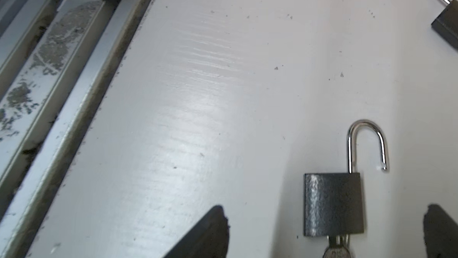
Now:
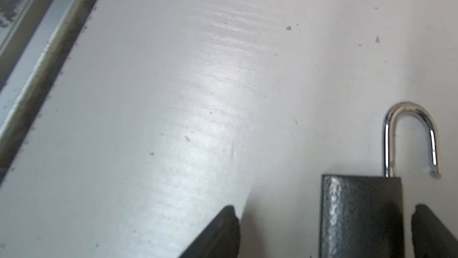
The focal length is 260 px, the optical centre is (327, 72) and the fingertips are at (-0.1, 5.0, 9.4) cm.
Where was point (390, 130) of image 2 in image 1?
[352, 140]
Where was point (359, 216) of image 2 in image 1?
[331, 200]
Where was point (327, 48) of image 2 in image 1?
[305, 82]
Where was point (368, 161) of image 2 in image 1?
[336, 163]
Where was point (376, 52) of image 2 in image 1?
[341, 84]
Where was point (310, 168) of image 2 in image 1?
[294, 171]
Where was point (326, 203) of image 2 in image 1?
[307, 193]
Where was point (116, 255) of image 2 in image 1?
[149, 246]
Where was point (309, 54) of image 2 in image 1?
[291, 87]
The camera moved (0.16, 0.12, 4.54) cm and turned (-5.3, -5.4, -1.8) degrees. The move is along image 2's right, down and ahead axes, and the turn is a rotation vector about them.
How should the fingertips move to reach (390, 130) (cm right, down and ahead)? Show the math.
In image 1: (352, 140)
Lens distortion: small
Without the rotation = (352, 140) rotated by (5.3, 5.4, 1.8) degrees = (375, 117)
Parallax in x = 375 − 390 = -15 px
Pixels from centre = 375 − 327 = 48 px
Depth = (focal length × move right − pixels from centre × move ahead) / parallax = (260 × 0.16 − 48 × 4.54) / (-15) = (41.6 − 217.92) / (-15) = -176.32 / (-15) = 11.8 cm
Right of the camera ≈ 2.8 cm
Down from the camera ≈ 2.4 cm
From the fingertips = (right, down, depth) − fingertips = (2.8, 2.4, 11.8) − (-0.1, 5.0, 9.4) = (2.9, -2.6, 2.4) cm
Between the fingers? no
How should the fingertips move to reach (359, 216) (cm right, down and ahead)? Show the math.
In image 1: (331, 200)
Lens distortion: small
Without the rotation = (331, 200) rotated by (5.3, 5.4, 1.8) degrees = (351, 172)
Parallax in y = 172 − 216 = -44 px
Pixels from centre = 172 − 72 = 100 px
Depth = (focal length × move down − pixels from centre × move ahead) / parallax = (260 × 0.12 − 100 × 4.54) / (-44) = (31.2 − 454) / (-44) = -422.8 / (-44) = 9.6 cm
Right of the camera ≈ 1.2 cm
Down from the camera ≈ 5.0 cm
From the fingertips = (right, down, depth) − fingertips = (1.2, 5.0, 9.6) − (-0.1, 5.0, 9.4) = (1.3, 0.0, 0.2) cm
Between the fingers? yes
